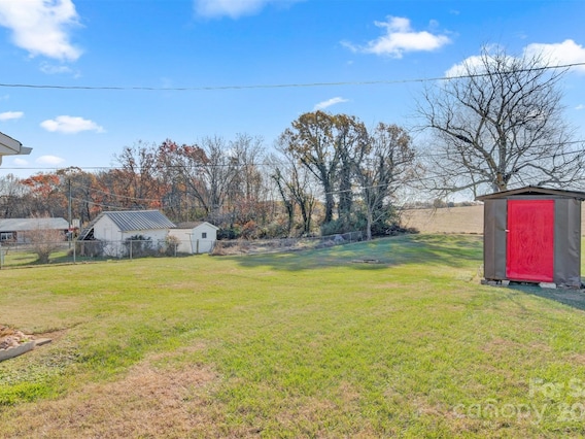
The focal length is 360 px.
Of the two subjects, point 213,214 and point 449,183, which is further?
point 213,214

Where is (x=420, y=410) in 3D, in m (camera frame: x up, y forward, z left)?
(-1.45, 2.68, -0.98)

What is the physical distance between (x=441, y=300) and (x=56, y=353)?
543 centimetres

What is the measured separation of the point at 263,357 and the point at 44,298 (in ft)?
18.1

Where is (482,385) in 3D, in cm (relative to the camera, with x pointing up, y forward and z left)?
(-141, 298, -161)

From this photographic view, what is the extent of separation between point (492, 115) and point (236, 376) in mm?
18242

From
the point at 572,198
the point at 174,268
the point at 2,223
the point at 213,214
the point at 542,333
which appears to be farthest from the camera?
the point at 2,223

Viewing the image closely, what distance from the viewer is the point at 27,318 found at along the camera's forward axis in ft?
17.7

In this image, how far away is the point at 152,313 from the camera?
18.2ft

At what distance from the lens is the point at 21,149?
4900 mm

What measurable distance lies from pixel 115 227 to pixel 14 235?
21.0 meters

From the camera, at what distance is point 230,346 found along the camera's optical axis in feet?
13.4

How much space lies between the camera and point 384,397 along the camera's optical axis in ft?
9.49

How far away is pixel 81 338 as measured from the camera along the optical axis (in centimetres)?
440

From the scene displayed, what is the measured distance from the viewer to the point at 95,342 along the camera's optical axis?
4.24m

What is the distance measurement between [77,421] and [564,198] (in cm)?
868

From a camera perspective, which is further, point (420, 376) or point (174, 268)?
point (174, 268)

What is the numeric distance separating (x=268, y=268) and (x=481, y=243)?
47.6 feet

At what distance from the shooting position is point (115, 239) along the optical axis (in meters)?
22.1

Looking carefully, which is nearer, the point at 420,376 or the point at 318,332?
the point at 420,376

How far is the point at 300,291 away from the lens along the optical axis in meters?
7.45

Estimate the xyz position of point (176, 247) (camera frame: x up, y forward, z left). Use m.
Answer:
(-1.62, 20.74, 6.60)

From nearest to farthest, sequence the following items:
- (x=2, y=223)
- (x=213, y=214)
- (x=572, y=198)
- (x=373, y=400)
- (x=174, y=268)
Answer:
(x=373, y=400), (x=572, y=198), (x=174, y=268), (x=213, y=214), (x=2, y=223)
